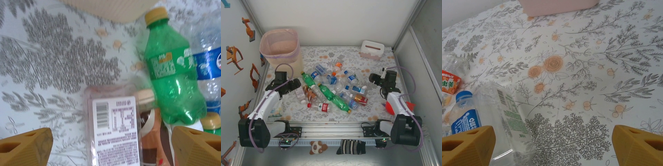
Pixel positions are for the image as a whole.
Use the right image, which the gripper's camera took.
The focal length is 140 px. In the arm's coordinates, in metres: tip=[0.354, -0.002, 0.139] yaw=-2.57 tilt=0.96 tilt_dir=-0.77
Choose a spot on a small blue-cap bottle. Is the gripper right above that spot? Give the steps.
Small blue-cap bottle: at (464, 117)
Where the gripper would land: (580, 141)
Offset right in the image ≈ -0.169 m
Offset up in the image ≈ 0.035 m
Image right, in the arm's axes = (cos(yaw), sin(yaw)) = (cos(-2.57), sin(-2.57)) = (-0.841, -0.541)
Image up, in the arm's axes = (-sin(yaw), cos(yaw)) = (0.541, -0.841)
Move = offset right × image right + offset up × image up = -0.169 × (-0.841, -0.541) + 0.035 × (0.541, -0.841) = (0.161, 0.062) m
Target = tip + move = (0.354, -0.002) + (0.161, 0.062) = (0.515, 0.060) m
Length of the move = √(0.161² + 0.062²) = 0.173 m
Lined up (within 0.02 m)? 0.173 ≥ 0.02, so no
